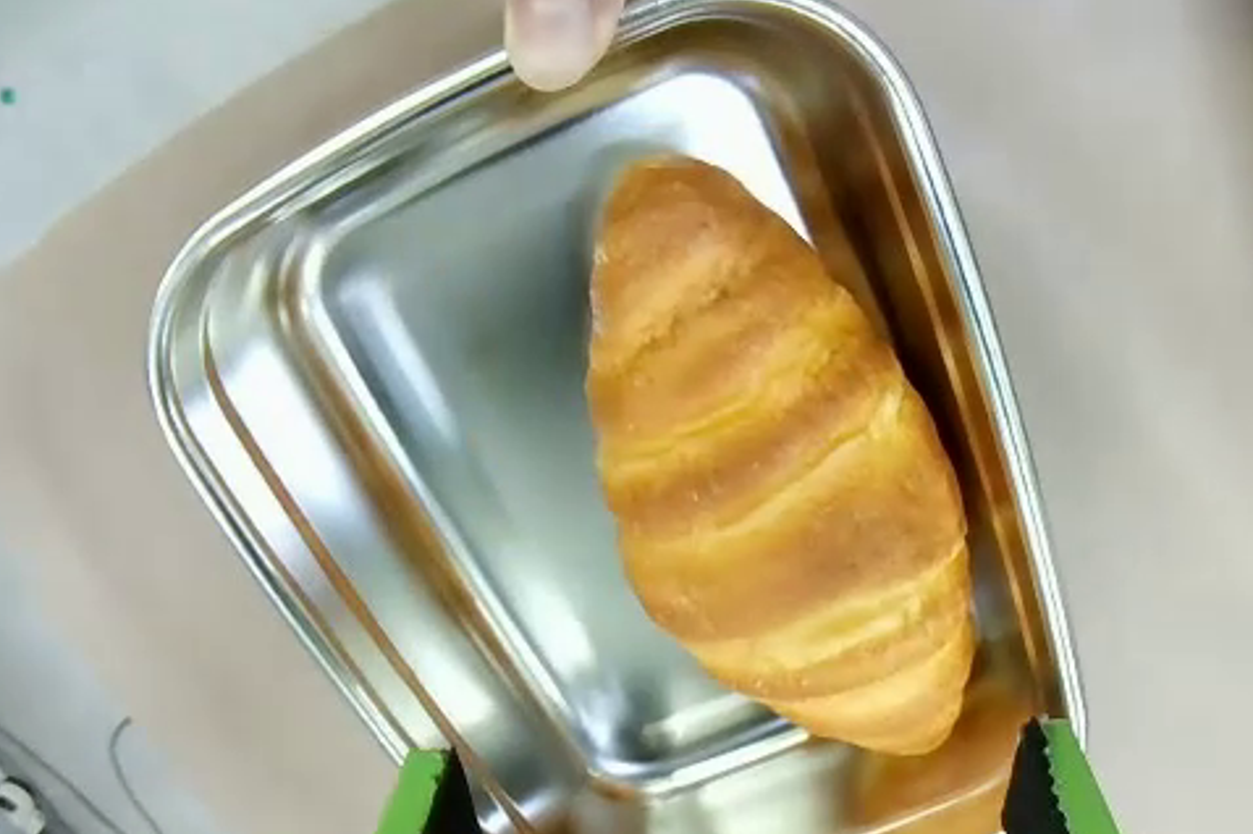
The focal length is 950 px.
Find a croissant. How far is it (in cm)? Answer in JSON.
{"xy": [769, 489], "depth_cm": 16.5}
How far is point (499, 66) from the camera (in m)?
0.120
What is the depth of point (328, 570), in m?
0.169
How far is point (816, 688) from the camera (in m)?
0.185
